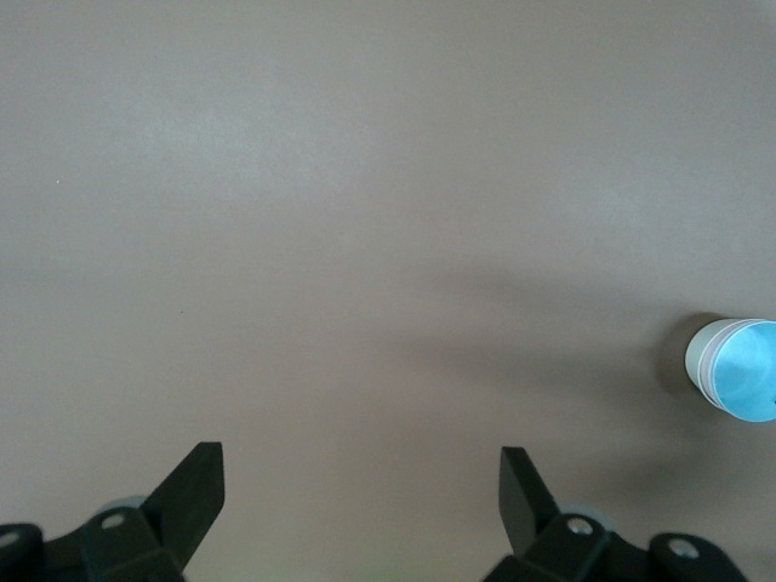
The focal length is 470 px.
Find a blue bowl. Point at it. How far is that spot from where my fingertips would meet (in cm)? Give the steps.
Where the fingertips would meet: pixel (362, 473), depth ≈ 16.4 cm
Blue bowl: pixel (736, 367), depth ≈ 55.2 cm
Ahead = object depth − fingertip depth = 55.2 − 16.4 = 38.8 cm
Right of the fingertips ≈ 41.9 cm
Down from the fingertips ≈ 2.3 cm
Straight-line distance = √(ahead² + right² + down²) = √(38.8² + 41.9² + 2.3²) = 57.2 cm
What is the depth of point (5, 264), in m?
0.569
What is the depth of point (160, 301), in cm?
57.9
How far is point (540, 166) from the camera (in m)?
0.555
